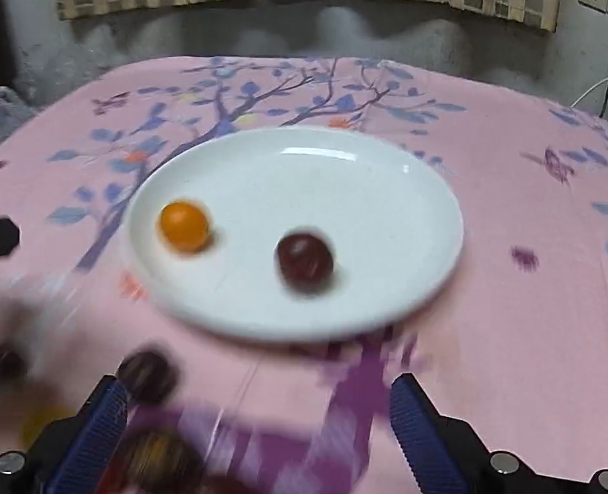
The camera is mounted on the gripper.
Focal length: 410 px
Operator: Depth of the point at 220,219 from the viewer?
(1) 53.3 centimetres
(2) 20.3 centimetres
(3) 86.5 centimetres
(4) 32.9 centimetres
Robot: (4) 32.9 centimetres
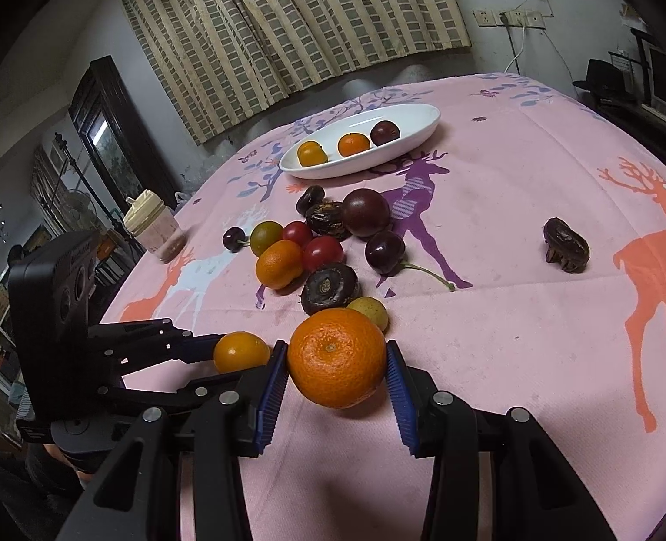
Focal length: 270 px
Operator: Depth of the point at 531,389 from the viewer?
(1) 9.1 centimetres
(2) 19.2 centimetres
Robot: (1) 9.1 centimetres
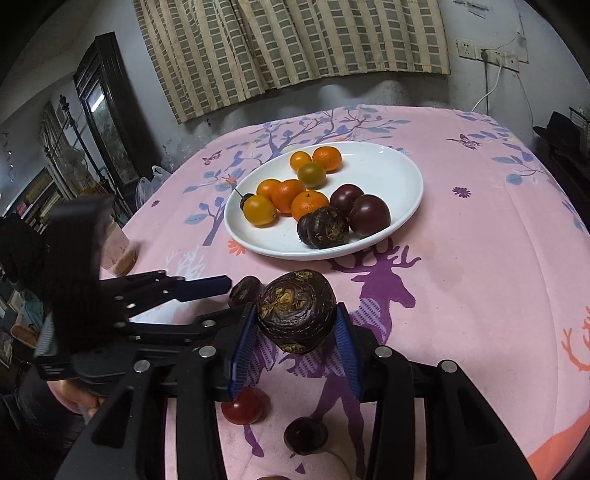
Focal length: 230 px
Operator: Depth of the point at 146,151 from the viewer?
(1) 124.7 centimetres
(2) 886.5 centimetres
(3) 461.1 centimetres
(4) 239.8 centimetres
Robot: (1) 124.7 centimetres
